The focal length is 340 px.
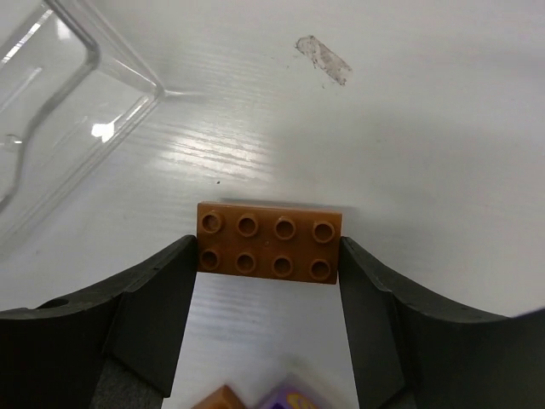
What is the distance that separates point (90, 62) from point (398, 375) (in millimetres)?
186

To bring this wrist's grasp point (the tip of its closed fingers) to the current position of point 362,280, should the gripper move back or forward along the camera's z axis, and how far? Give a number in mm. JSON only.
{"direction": "back", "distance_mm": 47}

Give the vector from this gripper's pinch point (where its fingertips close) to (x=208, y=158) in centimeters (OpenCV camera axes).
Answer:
(-3.1, -4.1, 2.1)

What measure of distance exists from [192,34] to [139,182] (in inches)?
3.09

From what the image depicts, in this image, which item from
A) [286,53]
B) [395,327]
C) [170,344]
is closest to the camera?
[395,327]

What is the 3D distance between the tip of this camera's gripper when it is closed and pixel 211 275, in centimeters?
4.6

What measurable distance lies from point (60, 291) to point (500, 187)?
0.24 metres

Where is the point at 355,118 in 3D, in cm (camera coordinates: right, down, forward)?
(3.7, -4.2, 16.5)

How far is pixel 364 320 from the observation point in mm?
100

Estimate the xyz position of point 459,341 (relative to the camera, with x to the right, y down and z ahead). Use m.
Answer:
(0.026, 0.020, 0.048)

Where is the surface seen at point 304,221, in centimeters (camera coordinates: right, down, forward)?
(1.0, 0.8, 14.4)

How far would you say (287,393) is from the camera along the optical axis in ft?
0.57

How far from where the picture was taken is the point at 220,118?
16.7cm

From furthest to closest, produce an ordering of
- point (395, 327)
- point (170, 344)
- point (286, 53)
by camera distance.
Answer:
1. point (286, 53)
2. point (170, 344)
3. point (395, 327)

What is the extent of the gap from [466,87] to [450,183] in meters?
0.05

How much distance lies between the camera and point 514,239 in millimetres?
171

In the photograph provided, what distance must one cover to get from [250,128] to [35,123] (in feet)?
0.36

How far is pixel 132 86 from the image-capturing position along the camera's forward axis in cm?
16.6

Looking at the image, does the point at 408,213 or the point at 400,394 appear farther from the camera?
the point at 408,213

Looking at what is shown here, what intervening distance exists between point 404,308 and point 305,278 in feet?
0.25

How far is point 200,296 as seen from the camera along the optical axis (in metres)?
0.18

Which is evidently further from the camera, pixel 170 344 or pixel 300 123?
pixel 300 123

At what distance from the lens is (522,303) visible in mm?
175

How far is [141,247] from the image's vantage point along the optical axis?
0.18 meters

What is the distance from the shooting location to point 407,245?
6.80 inches

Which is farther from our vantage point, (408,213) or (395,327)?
(408,213)

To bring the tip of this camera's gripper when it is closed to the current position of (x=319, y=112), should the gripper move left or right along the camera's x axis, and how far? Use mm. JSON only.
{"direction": "right", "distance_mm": 25}
